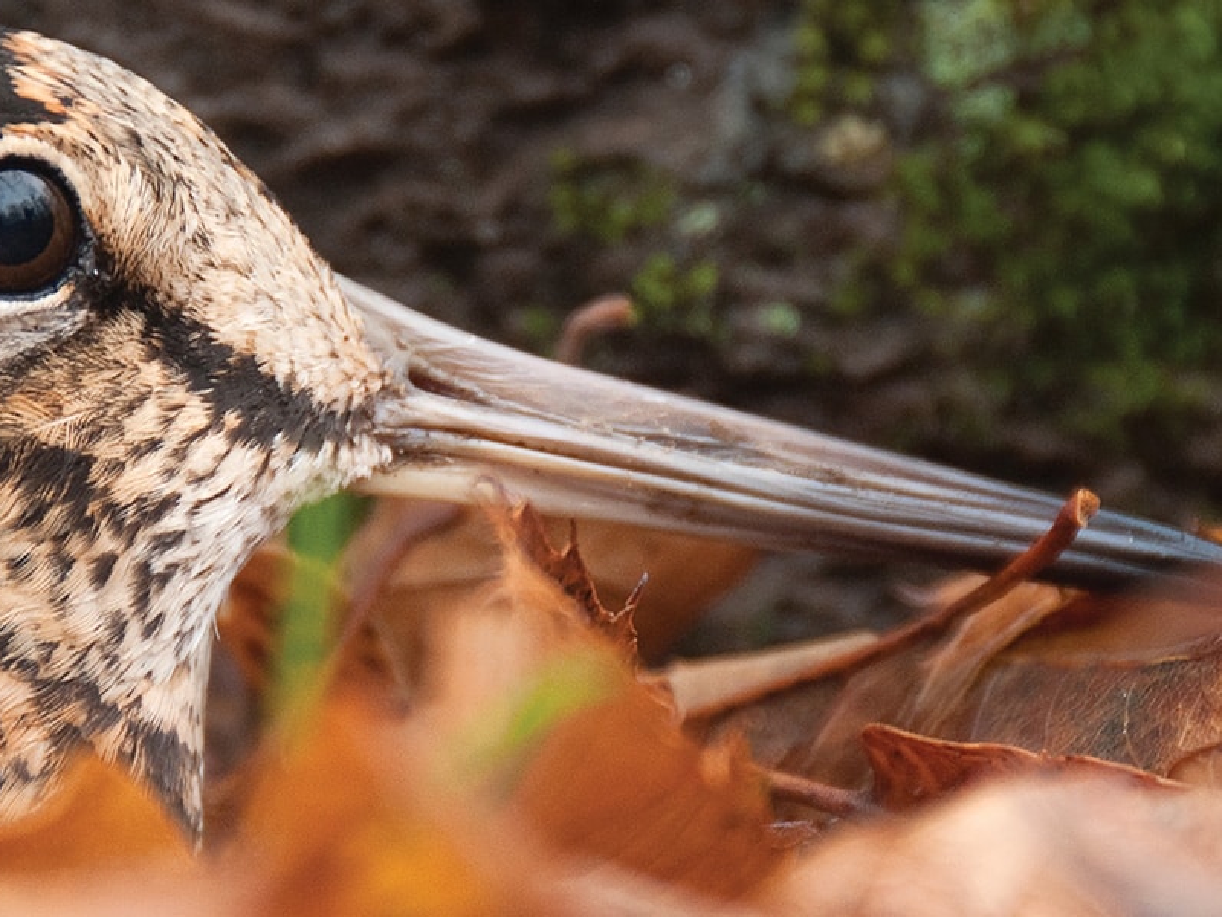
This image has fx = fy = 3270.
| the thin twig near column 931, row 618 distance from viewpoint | 11.2 inches |
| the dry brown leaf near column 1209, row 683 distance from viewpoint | 9.8 inches |
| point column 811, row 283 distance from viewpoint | 13.9 inches |
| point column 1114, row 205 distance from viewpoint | 13.5 inches |
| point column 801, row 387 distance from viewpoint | 14.1 inches |
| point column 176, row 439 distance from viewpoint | 10.7 inches |
